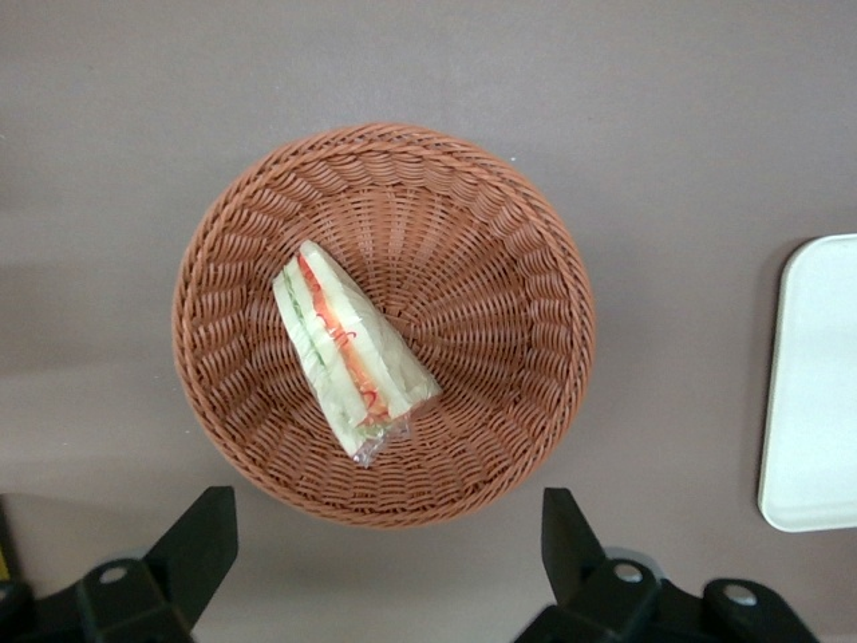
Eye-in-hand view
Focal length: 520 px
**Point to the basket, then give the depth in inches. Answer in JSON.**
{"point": [536, 241], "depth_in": 14}

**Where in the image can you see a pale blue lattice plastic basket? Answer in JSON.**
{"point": null}

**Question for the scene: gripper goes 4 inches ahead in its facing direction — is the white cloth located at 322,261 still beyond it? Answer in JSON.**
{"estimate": null}

